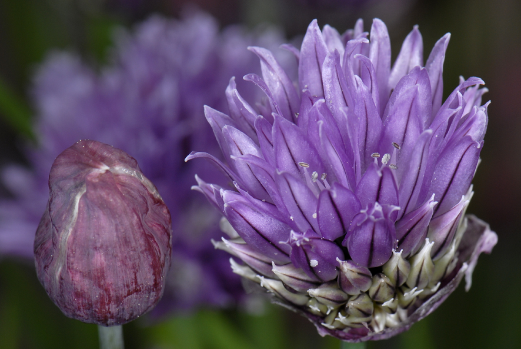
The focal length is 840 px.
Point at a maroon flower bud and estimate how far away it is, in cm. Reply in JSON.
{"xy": [103, 237], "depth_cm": 6.6}
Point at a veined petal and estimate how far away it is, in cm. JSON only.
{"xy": [407, 115], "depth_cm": 6.9}
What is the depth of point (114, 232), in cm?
6.6
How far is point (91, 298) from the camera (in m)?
0.067
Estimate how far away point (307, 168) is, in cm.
7.0
